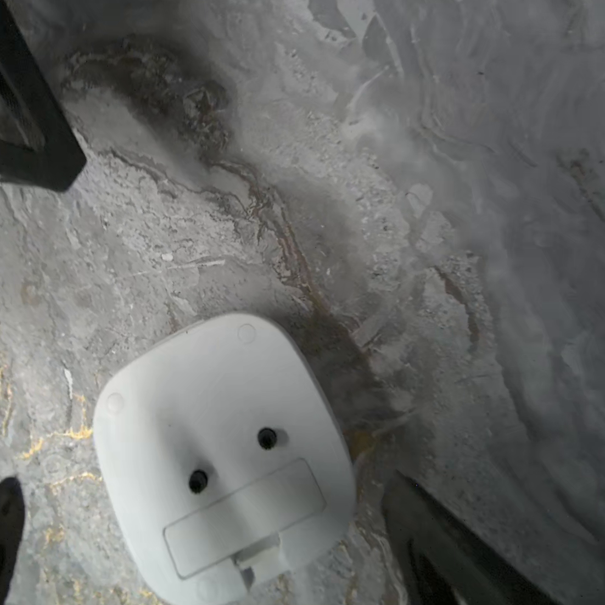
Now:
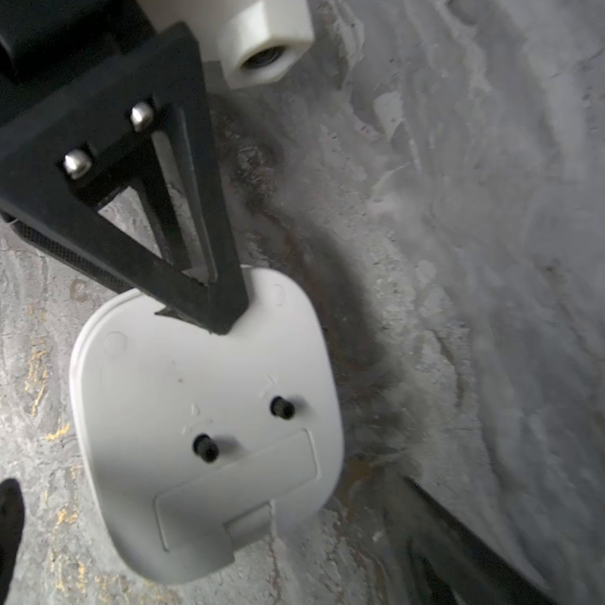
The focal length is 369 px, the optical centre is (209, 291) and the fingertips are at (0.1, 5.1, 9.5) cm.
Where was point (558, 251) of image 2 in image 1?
[585, 140]
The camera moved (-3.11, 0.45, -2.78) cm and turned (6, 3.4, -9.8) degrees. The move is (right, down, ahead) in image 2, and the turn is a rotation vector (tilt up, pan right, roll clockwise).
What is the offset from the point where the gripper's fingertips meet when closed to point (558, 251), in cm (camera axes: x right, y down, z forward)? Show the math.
Same point in image 1: (585, 140)
Lens distortion: small
Without the rotation = (585, 140) rotated by (-6, -3.4, 9.8) degrees = (549, 248)
Shift in x = 549 - 558 = -9 px, too small to triangulate
Depth ≈ 22.0 cm
Right of the camera ≈ 20.9 cm
Down from the camera ≈ -2.2 cm
Offset = (right, down, depth) - fingertips = (20.9, -2.2, 22.0) - (0.1, 5.1, 9.5) = (20.8, -7.3, 12.5) cm
Between the fingers? no
